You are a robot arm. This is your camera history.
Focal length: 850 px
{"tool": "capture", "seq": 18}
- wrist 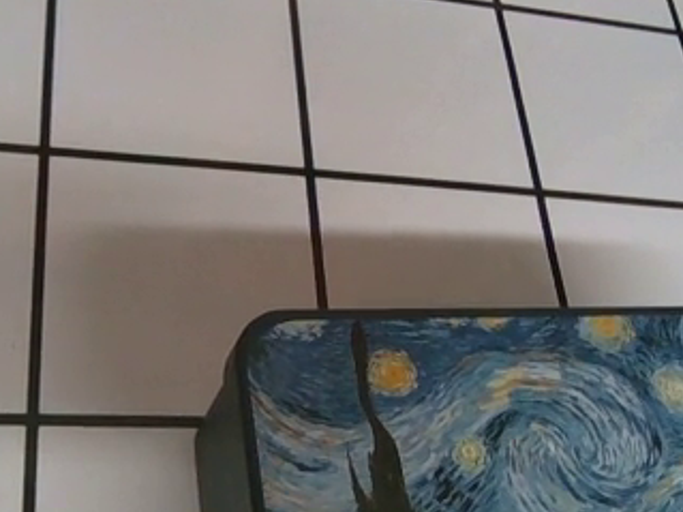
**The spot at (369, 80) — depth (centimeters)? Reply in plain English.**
Along the camera's viewing axis, the spot at (369, 80) is 36.0 cm out.

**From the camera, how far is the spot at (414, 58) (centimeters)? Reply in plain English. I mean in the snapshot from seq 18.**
The spot at (414, 58) sits 37.4 cm from the camera.

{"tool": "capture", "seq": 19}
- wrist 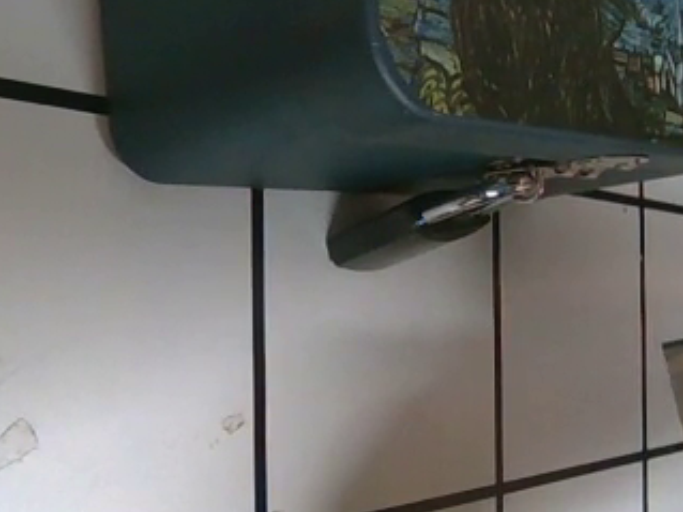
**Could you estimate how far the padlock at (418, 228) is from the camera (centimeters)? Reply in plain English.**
Measured from the camera, the padlock at (418, 228) is 20.3 cm away.

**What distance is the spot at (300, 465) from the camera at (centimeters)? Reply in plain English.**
The distance from the camera to the spot at (300, 465) is 21.0 cm.

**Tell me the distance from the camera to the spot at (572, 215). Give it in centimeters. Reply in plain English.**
The spot at (572, 215) is at a depth of 31.2 cm.

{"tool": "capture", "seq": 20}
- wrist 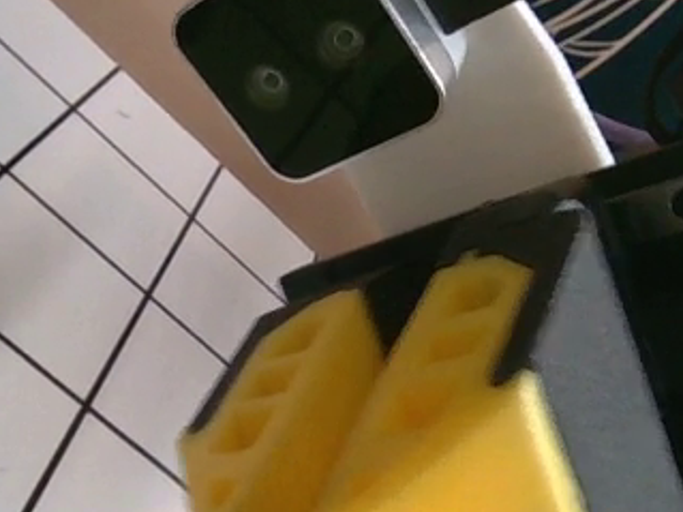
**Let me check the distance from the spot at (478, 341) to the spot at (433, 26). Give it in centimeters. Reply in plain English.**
The estimated distance from the spot at (433, 26) to the spot at (478, 341) is 6.4 cm.

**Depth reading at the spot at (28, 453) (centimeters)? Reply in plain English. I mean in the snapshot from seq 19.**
From where the picture was taken, the spot at (28, 453) is about 15.9 cm away.

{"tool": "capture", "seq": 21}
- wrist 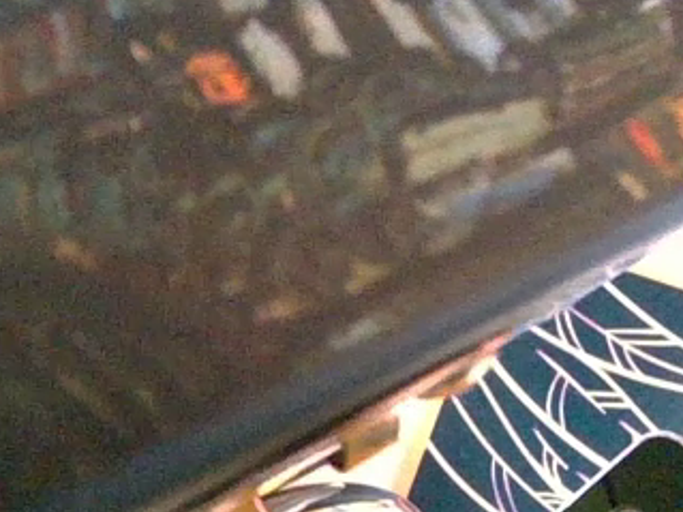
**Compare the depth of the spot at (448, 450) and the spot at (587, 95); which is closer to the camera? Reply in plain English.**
Weighing the spot at (448, 450) against the spot at (587, 95) for camera distance, the nearer is the spot at (587, 95).

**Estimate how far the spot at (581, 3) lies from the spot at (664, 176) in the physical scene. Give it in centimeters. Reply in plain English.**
Straight-line distance, the spot at (664, 176) to the spot at (581, 3): 1.6 cm.

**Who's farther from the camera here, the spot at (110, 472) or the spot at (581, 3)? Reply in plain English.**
Of the spot at (110, 472) and the spot at (581, 3), the one sitting further away is the spot at (581, 3).

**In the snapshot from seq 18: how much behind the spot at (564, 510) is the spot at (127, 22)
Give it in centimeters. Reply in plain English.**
Subtracting the depth of the spot at (564, 510) from that of the spot at (127, 22) gives 12.3 cm.

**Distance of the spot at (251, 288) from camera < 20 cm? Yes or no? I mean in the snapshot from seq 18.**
no

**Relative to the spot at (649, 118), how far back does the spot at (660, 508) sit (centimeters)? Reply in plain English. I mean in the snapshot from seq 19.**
Along the viewing axis, the spot at (660, 508) lies beyond the spot at (649, 118) by 17.1 cm.

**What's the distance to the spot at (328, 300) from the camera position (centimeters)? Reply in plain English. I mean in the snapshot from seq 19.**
The depth of the spot at (328, 300) is 22.1 cm.

